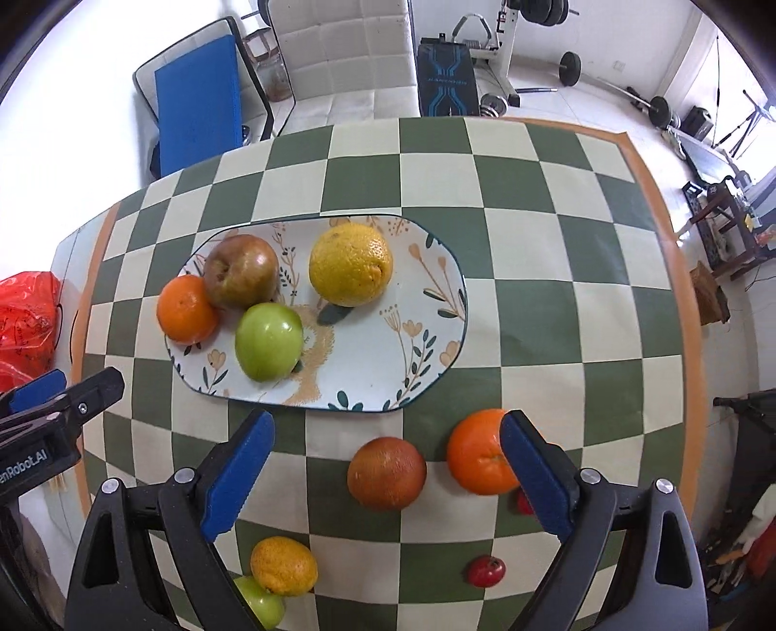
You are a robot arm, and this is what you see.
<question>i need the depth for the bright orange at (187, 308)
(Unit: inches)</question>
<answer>I'd say 8.2 inches.</answer>
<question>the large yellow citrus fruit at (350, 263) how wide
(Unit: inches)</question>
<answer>Something like 2.3 inches.</answer>
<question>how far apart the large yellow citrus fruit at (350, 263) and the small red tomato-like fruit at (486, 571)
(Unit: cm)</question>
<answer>Best guess: 26.1 centimetres.</answer>
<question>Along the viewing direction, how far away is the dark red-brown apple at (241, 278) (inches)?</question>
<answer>7.9 inches from the camera.</answer>
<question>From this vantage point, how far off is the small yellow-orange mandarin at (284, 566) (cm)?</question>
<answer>I'd say 16.7 centimetres.</answer>
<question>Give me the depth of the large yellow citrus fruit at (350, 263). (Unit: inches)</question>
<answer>The large yellow citrus fruit at (350, 263) sits about 7.5 inches away.</answer>
